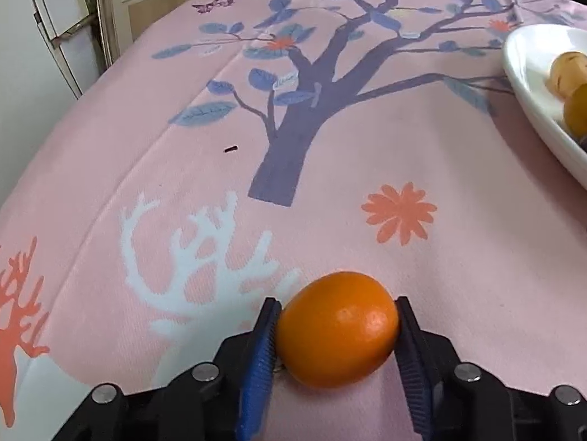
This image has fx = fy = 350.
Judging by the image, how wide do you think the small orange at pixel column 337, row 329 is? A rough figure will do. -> 0.04 m.
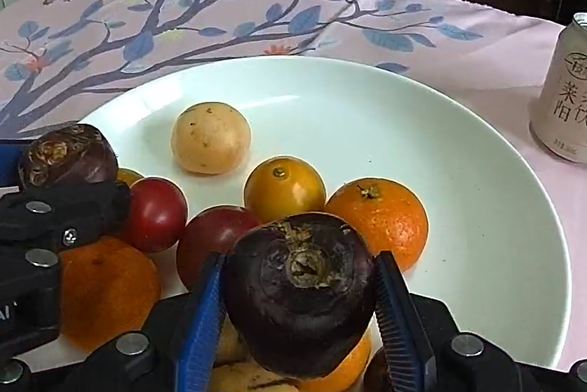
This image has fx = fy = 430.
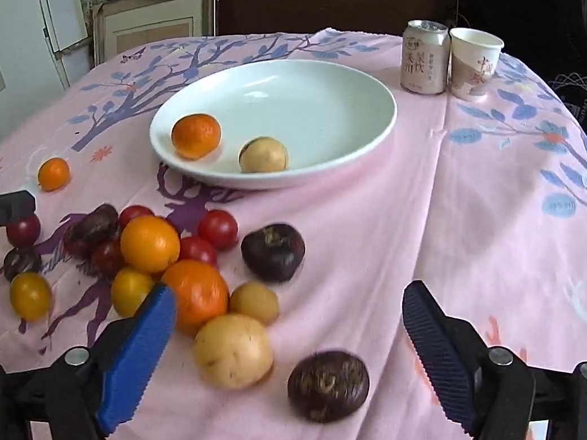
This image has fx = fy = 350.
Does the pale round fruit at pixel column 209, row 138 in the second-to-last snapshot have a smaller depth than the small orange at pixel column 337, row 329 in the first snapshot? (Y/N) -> N.
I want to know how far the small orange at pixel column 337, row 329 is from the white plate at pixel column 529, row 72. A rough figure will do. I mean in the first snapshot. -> 0.22 m.
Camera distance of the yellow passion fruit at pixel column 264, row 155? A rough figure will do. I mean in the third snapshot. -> 0.28 m.
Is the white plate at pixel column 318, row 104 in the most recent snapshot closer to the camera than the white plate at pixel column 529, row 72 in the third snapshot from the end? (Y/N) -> N.
